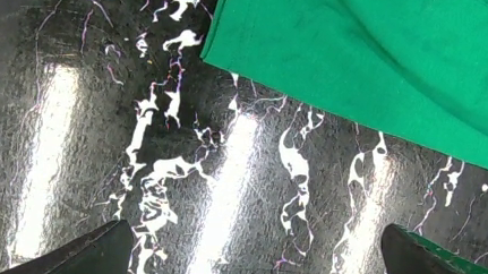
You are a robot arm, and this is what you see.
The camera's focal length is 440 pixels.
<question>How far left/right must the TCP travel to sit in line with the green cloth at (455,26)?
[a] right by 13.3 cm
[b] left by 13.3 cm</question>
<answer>a</answer>
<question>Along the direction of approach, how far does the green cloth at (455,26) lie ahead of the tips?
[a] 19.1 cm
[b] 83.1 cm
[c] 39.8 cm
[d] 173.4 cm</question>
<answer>a</answer>
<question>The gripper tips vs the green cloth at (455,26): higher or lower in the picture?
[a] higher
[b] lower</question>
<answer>b</answer>
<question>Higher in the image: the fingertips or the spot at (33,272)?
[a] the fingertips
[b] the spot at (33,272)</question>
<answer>a</answer>
